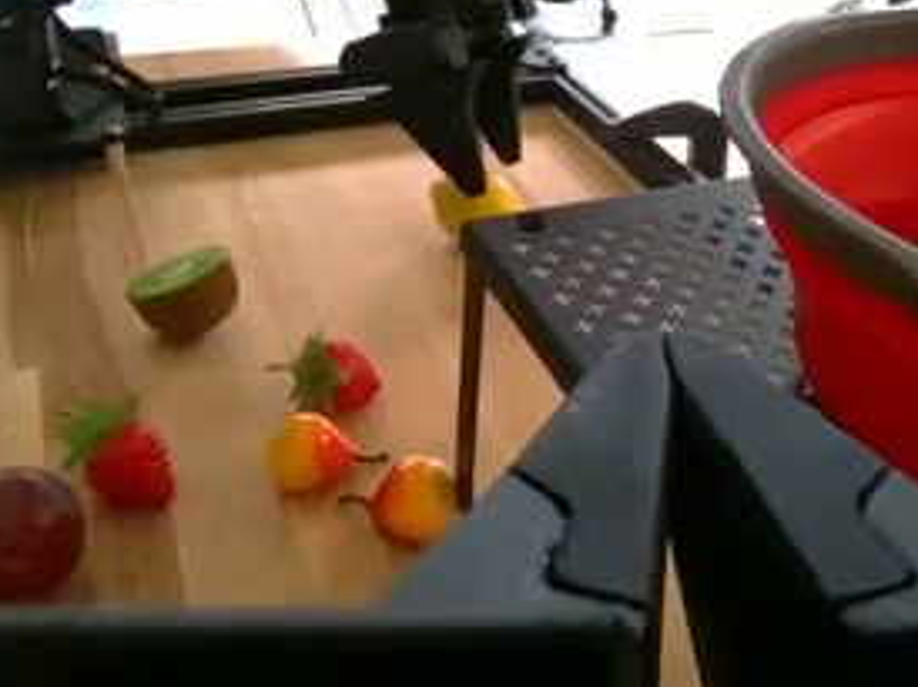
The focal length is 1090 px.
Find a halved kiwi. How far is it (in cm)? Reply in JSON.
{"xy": [185, 289], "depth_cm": 50.8}
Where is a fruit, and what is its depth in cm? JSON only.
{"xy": [11, 517], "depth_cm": 36.7}
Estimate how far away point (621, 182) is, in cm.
71.3
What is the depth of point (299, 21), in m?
3.299
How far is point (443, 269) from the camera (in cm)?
60.2
